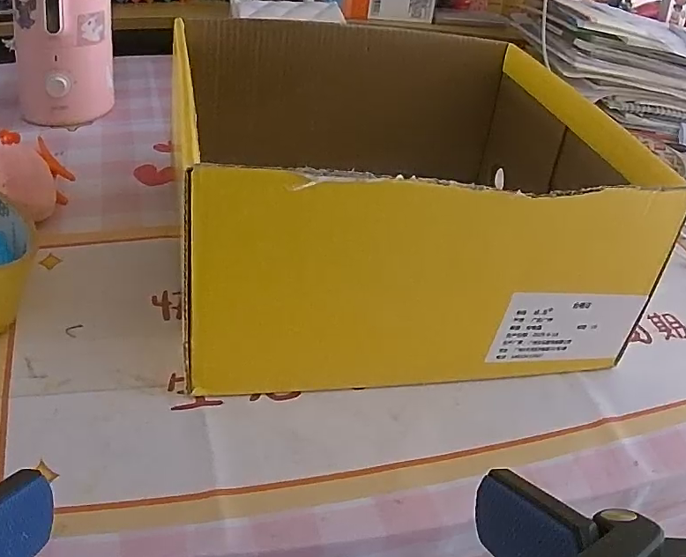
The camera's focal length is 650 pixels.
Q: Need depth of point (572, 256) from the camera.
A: The range from the camera to point (572, 256) is 29.5 cm.
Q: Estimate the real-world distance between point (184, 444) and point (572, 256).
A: The straight-line distance between point (184, 444) and point (572, 256) is 19.6 cm.
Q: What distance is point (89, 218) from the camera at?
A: Along the camera's viewing axis, point (89, 218) is 40.4 cm out.
